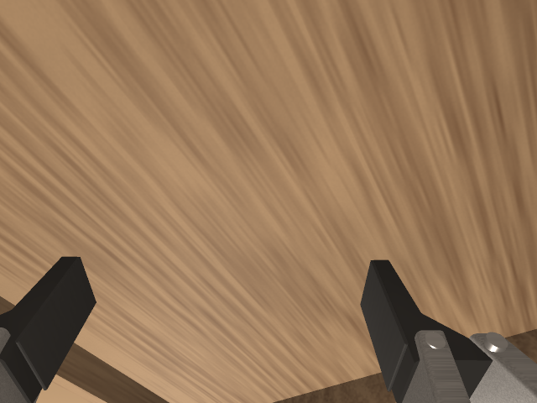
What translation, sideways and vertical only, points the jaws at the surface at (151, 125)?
0.018 m to the left; 0.053 m up
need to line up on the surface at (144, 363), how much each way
0.046 m to the left; 0.067 m down
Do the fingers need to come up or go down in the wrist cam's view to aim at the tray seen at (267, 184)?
up
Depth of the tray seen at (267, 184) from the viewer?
0.101 m
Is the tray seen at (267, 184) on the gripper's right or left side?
right
